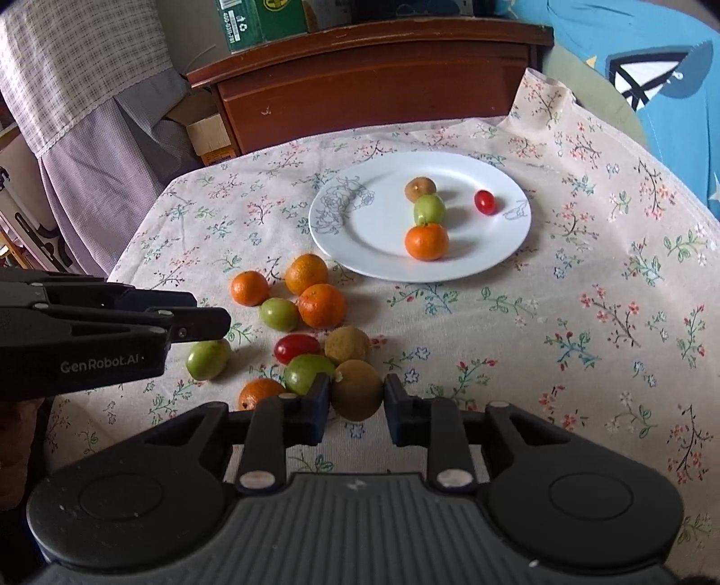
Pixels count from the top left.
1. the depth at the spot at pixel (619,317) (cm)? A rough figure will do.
about 19 cm
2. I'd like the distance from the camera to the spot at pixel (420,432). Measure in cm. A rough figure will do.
about 10 cm
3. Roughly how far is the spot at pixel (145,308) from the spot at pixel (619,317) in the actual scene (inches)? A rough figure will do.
about 13 in
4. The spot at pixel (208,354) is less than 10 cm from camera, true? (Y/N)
N
